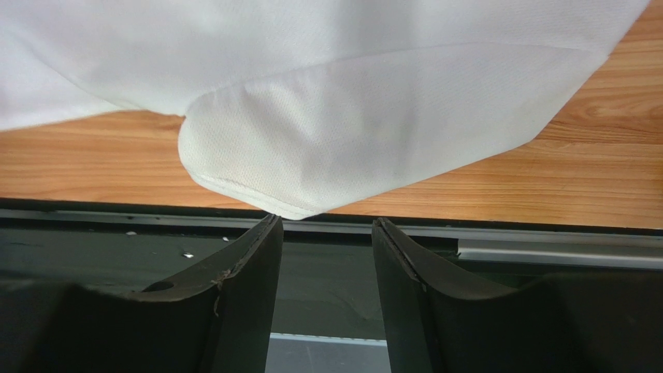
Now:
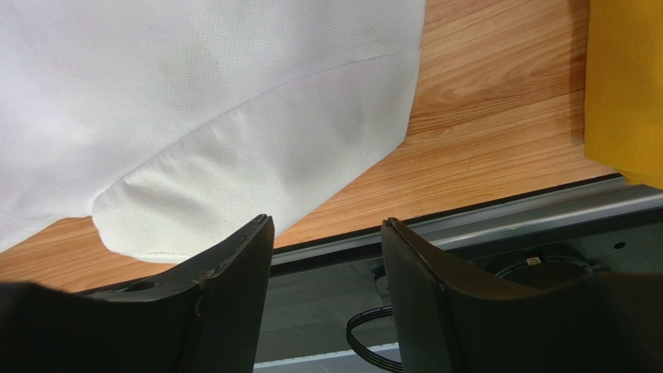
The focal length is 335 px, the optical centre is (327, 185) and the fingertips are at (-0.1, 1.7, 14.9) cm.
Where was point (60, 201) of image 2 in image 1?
[153, 87]
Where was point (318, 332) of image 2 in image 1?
[325, 312]
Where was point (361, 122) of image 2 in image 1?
[507, 109]
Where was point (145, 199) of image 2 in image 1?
[258, 115]
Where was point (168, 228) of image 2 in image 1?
[260, 155]
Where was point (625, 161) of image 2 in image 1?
out of view
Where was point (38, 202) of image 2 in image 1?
[121, 80]
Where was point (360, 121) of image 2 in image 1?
[507, 108]
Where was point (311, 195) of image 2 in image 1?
[417, 167]
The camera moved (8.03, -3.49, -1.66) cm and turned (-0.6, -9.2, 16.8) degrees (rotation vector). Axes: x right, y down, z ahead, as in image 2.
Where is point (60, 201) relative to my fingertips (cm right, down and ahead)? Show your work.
Match in image 1: (153, 87)
Lens distortion: small
With the camera's turn undone = (153, 87) rotated by (0.6, 9.2, -16.8) degrees = (196, 134)
Parallax in x = 196 − 60 = 136 px
Pixels from centre = 196 − 327 = -131 px
Depth = (focal length × move right − pixels from centre × move ahead) ÷ parallax = (335 × 8.03 − (-131) × (-1.66)) ÷ 136 = (2690.05 − 217.46) ÷ 136 = 2472.59 ÷ 136 = 18.2 cm
Right of the camera ≈ -14.7 cm
Down from the camera ≈ 0.9 cm
From the fingertips = (right, down, depth) − fingertips = (-14.7, 0.9, 18.2) − (-0.1, 1.7, 14.9) = (-14.6, -0.8, 3.3) cm
Would closing now pinch that exact spot? no
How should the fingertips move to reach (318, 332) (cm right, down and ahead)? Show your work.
Match in image 1: (325, 312)
Lens distortion: small
With the camera's turn undone = (325, 312) rotated by (0.6, 9.2, -16.8) degrees = (416, 298)
Parallax in x = 416 − 318 = 98 px
Pixels from centre = 416 − 327 = 89 px
Depth = (focal length × move right − pixels from centre × move ahead) ÷ parallax = (335 × 8.03 − 89 × (-1.66)) ÷ 98 = (2690.05 − (-147.74)) ÷ 98 = 2837.79 ÷ 98 = 29.0 cm
Right of the camera = (x − centre x) × depth ÷ focal length = (318 − 327) × 29.0 ÷ 335 = -0.8 cm
Down from the camera = (y − centre y) × depth ÷ focal length = (332 − 185) × 29.0 ÷ 335 = 12.7 cm
From the fingertips = (right, down, depth) − fingertips = (-0.8, 12.7, 29.0) − (-0.1, 1.7, 14.9) = (-0.7, 11.0, 14.1) cm
Would closing now pinch that exact spot? no
